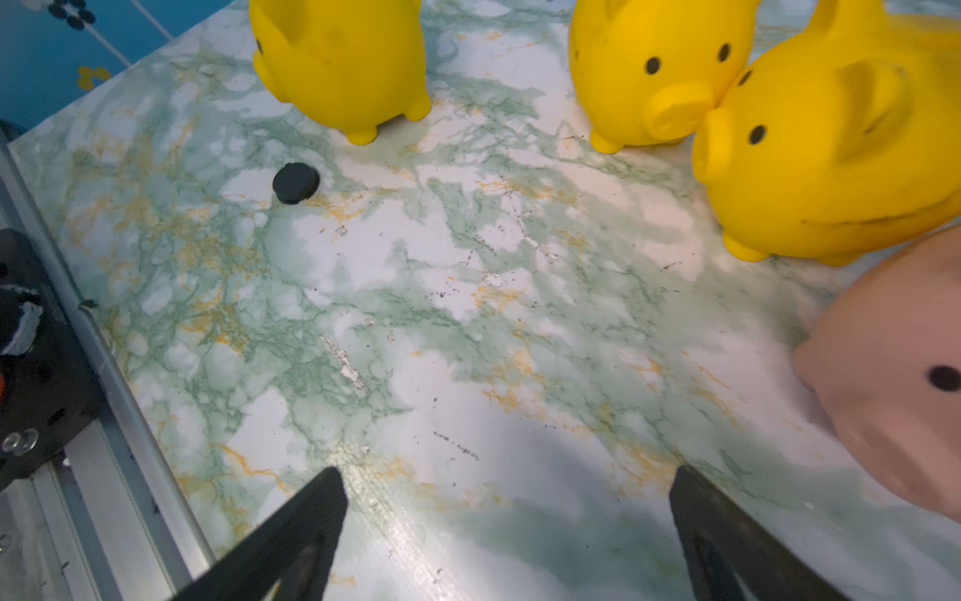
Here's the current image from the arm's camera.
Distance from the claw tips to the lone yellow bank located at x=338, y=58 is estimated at 25.2 centimeters.
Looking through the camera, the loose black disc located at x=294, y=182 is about 26.2 centimeters away.
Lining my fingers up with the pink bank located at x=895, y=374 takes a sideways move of 13.7 centimeters to the right.
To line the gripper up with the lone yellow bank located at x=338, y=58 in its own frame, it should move 10.7 centimeters to the left and 11.9 centimeters up.
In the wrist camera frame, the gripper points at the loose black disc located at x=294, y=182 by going up.
